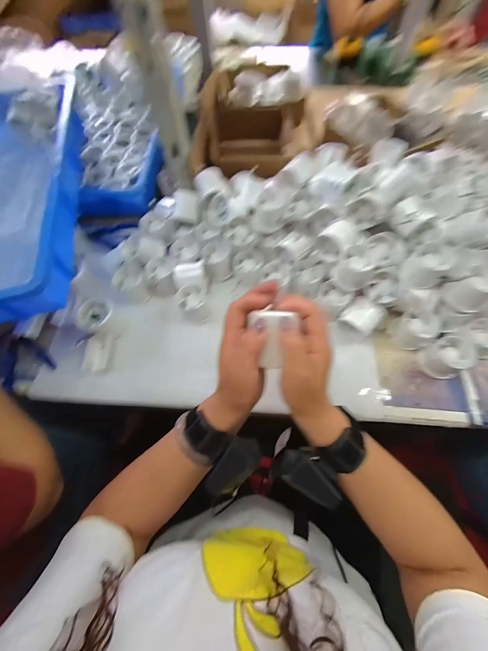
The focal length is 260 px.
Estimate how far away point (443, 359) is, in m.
0.379
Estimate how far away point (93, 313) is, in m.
0.424
